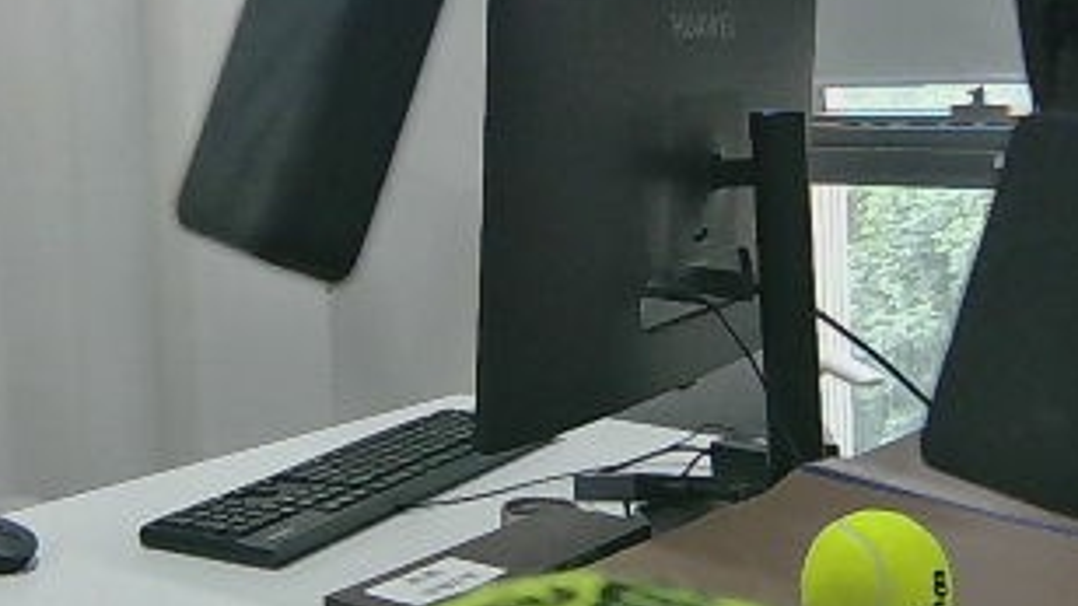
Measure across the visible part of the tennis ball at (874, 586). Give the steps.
Physical span ≈ 6.5 cm
Opposite edges: (803, 586), (950, 586)
Apparent span = 950 - 803 = 147 px
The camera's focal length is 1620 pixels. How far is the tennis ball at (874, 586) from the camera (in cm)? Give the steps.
Depth = focal length × physical span / apparent span = 1620 × 6.5 / 147 = 71.6 cm
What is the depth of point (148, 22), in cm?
255.4
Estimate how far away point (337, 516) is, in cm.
129.7
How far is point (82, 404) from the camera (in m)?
2.552
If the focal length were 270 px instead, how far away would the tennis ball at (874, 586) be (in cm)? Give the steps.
Depth = focal length × physical span / apparent span = 270 × 6.5 / 147 = 11.9 cm
